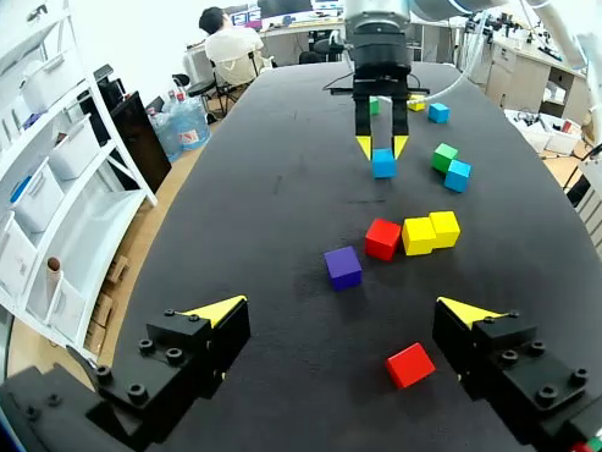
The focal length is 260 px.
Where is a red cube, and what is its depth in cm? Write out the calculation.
Location: (384, 235)
Edge pixels: (375, 257), (388, 221)
Span in pixels = sqrt((388 - 375)**2 + (257 - 221)**2) = 38 px
Real span ~ 4.1 cm
Depth = focal length * real span / span in pixels = 260 * 4.1 / 38 = 28.1 cm
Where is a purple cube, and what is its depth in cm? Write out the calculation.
Location: (343, 263)
Edge pixels: (338, 250), (349, 286)
Span in pixels = sqrt((349 - 338)**2 + (286 - 250)**2) = 38 px
Real span ~ 3.8 cm
Depth = focal length * real span / span in pixels = 260 * 3.8 / 38 = 26.0 cm
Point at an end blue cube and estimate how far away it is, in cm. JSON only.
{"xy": [438, 110], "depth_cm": 45.8}
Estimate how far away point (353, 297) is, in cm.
25.3
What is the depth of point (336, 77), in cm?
67.9
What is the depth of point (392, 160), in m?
0.344
